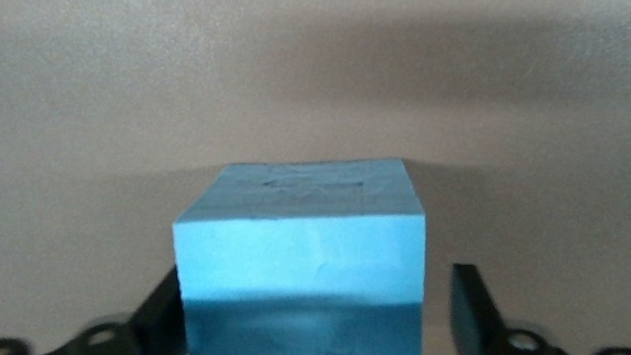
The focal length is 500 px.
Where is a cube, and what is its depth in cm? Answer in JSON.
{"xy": [300, 300], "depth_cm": 11.6}
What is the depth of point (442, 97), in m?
0.164
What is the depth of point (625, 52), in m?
0.164
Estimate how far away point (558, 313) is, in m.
0.175
